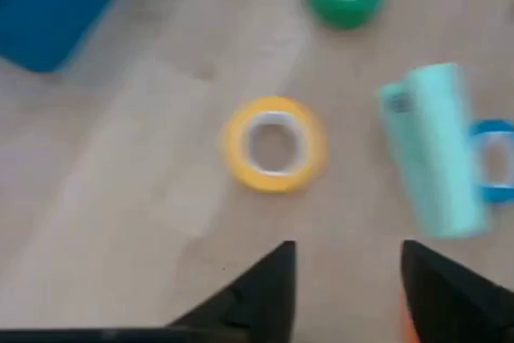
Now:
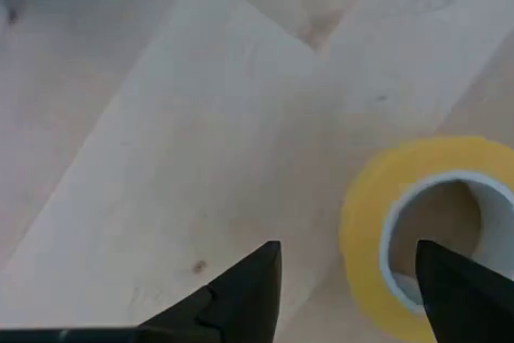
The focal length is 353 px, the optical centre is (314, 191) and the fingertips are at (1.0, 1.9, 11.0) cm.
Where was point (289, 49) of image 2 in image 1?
[196, 87]
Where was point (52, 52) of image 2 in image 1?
[70, 102]
